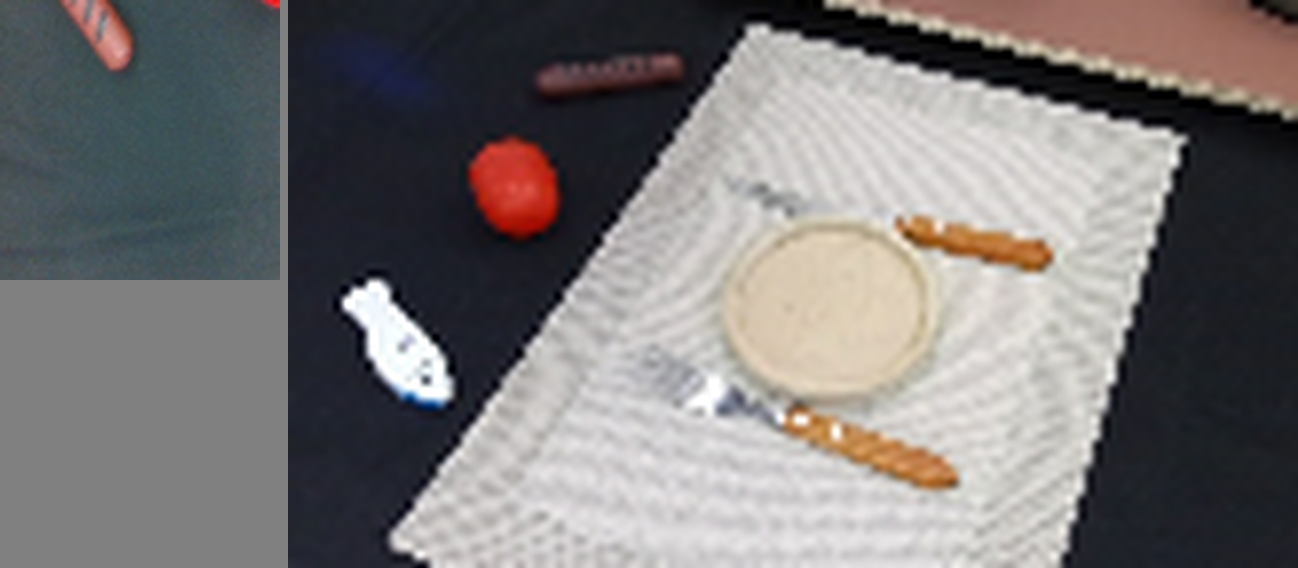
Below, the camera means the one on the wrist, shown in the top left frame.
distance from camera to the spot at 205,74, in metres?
approximately 0.28 metres
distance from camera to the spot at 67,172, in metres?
approximately 0.30 metres
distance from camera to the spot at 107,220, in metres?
approximately 0.31 metres
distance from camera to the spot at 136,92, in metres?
approximately 0.28 metres
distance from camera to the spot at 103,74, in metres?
approximately 0.28 metres
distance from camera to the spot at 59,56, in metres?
approximately 0.28 metres
